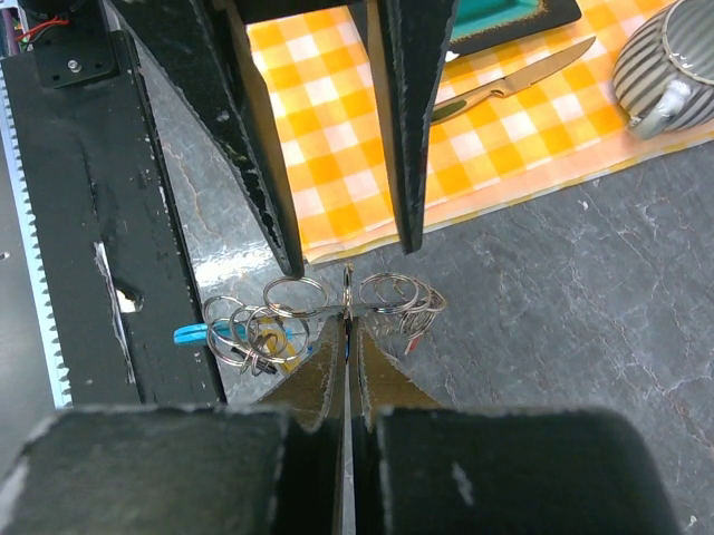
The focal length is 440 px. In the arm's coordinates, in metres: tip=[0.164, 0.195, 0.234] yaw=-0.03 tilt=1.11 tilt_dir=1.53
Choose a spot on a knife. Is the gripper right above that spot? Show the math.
Knife: pixel (519, 80)
Going straight down, the gripper lands at: (346, 357)
Offset right in the picture ≈ 0.163 m
Offset up in the picture ≈ 0.255 m
Picture right, in the arm's axes = (cos(yaw), sin(yaw)) = (cos(-0.03), sin(-0.03)) = (1.000, -0.030)
Picture up, in the arm's axes = (-sin(yaw), cos(yaw)) = (0.030, 1.000)
Move = offset right × picture right + offset up × picture up = 0.163 × (1.000, -0.030) + 0.255 × (0.030, 1.000) = (0.171, 0.250) m
Goal = tip + move = (0.164, 0.195) + (0.171, 0.250) = (0.335, 0.445) m
Length of the move = √(0.171² + 0.250²) = 0.303 m
Lined up (within 0.02 m)? 0.303 ≥ 0.02, so no
